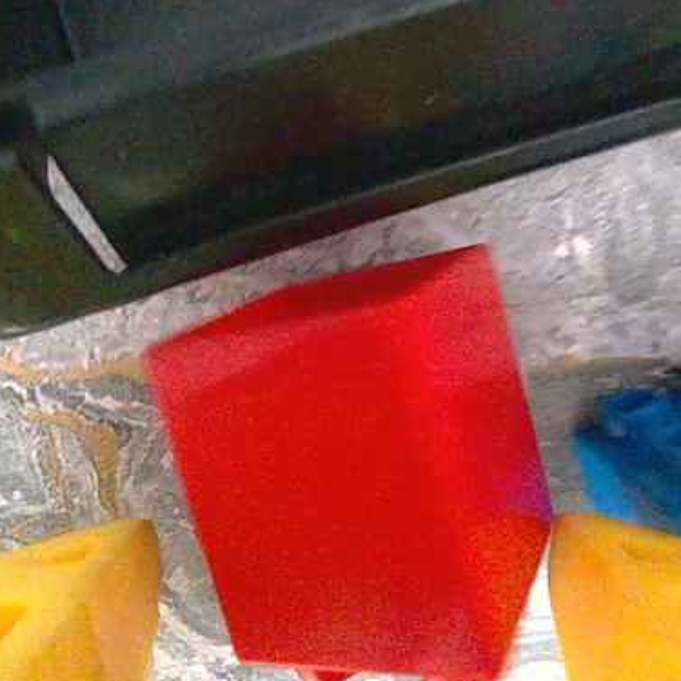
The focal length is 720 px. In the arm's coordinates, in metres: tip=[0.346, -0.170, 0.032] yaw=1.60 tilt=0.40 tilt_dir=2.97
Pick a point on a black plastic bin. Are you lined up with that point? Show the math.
Black plastic bin: at (298, 89)
Going straight down, the gripper lands at: (351, 556)
Offset right in the picture: about -0.006 m
Offset up in the picture: about 0.053 m
Picture right, in the arm's axes = (cos(yaw), sin(yaw)) = (cos(1.60), sin(1.60)) = (-0.029, 1.000)
Picture up, in the arm's axes = (-sin(yaw), cos(yaw)) = (-1.000, -0.029)
Move = offset right * picture right + offset up * picture up = -0.006 * (-0.029, 1.000) + 0.053 * (-1.000, -0.029) = (-0.053, -0.008) m
Target = tip + move = (0.346, -0.170) + (-0.053, -0.008) = (0.293, -0.178) m
Distance to move = sqrt((-0.053)^2 + (-0.008)^2) = 0.054 m
Lined up (within 0.02 m)? 0.054 >= 0.02, so no
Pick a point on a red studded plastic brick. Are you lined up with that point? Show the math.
Red studded plastic brick: at (351, 453)
Going straight down, the gripper lands at: (351, 556)
Offset right in the picture: about -0.001 m
Offset up in the picture: about 0.018 m
Picture right, in the arm's axes = (cos(yaw), sin(yaw)) = (cos(1.60), sin(1.60)) = (-0.029, 1.000)
Picture up, in the arm's axes = (-sin(yaw), cos(yaw)) = (-1.000, -0.029)
Move = offset right * picture right + offset up * picture up = -0.001 * (-0.029, 1.000) + 0.018 * (-1.000, -0.029) = (-0.018, -0.002) m
Target = tip + move = (0.346, -0.170) + (-0.018, -0.002) = (0.328, -0.172) m
Distance to move = sqrt((-0.018)^2 + (-0.002)^2) = 0.018 m
Lined up (within 0.02 m)? 0.018 < 0.02, so yes
